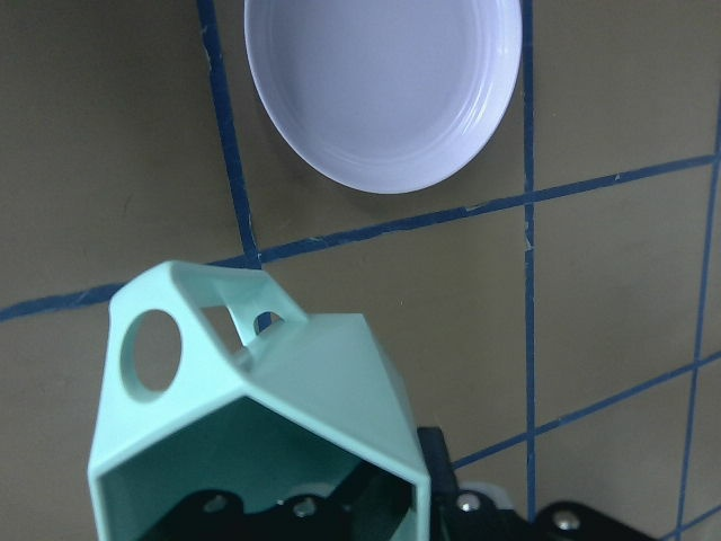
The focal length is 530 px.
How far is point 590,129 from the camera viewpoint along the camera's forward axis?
0.47m

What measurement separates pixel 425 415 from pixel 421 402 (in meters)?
0.01

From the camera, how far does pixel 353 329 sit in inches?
8.10

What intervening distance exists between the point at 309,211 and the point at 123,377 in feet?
0.77

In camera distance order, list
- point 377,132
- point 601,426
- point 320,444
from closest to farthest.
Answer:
1. point 320,444
2. point 377,132
3. point 601,426

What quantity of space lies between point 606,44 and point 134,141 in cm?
38.5

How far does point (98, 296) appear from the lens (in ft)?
1.14

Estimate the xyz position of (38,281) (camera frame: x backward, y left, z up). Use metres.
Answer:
(-0.330, 0.208, -0.007)

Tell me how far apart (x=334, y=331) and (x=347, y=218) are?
0.22 meters

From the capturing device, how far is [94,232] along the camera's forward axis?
0.34 m

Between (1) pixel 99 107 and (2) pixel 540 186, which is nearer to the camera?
(1) pixel 99 107

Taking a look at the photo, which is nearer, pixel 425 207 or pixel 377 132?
pixel 377 132

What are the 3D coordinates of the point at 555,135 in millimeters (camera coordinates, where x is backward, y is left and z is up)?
(-457, -161, 117)

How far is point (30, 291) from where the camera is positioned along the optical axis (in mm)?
331

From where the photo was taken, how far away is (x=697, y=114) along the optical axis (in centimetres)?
51.9

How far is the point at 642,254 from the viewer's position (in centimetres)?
55.2

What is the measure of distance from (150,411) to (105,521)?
0.101ft

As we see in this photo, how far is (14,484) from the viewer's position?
0.36 m

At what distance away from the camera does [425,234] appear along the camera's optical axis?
17.11 inches

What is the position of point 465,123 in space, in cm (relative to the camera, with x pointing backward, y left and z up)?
(-41.1, -7.5, 11.5)

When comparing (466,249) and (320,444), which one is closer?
(320,444)

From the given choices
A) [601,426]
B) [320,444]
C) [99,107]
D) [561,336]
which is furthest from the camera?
[601,426]

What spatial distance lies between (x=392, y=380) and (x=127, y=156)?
24.4 cm
